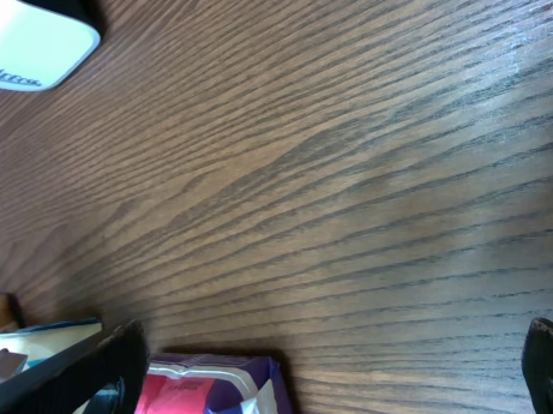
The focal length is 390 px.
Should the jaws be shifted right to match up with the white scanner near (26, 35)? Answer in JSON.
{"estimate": false}
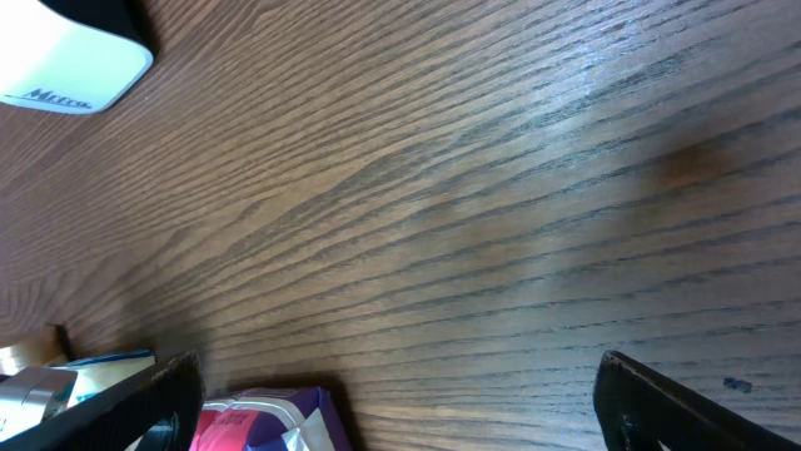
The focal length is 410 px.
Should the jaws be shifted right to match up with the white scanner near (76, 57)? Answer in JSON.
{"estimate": false}
